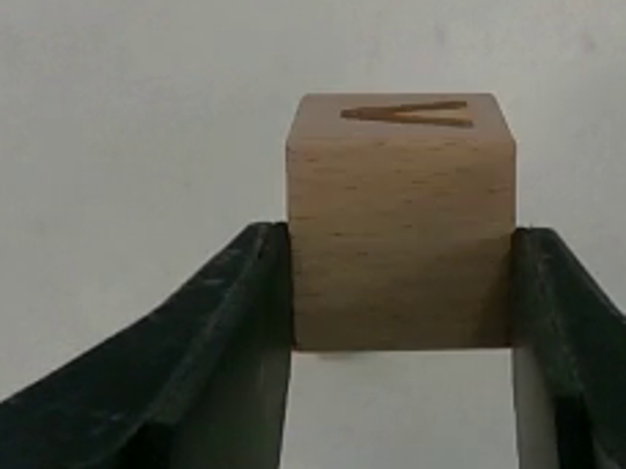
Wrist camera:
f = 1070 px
Question: Determine the physical width of the small tan wood cube. (in mm) Answer in a sentence.
Answer: The width of the small tan wood cube is 30 mm.

Question: How far is the small tan wood cube from where the picture was taken in mm? Answer in a sentence.
Answer: The depth of the small tan wood cube is 141 mm.

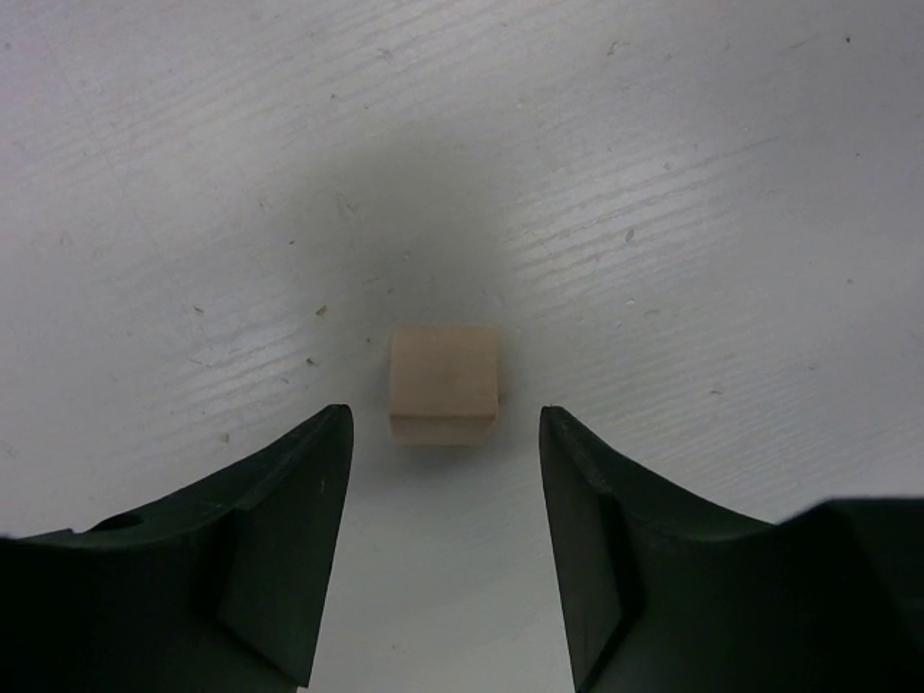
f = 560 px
Question: Determine the physical width of the small light-tan wood block. (in mm) Answer in a sentence.
Answer: The width of the small light-tan wood block is 29 mm.

Question: How far is the small light-tan wood block from where the picture was taken in mm? Answer in a sentence.
Answer: The depth of the small light-tan wood block is 153 mm.

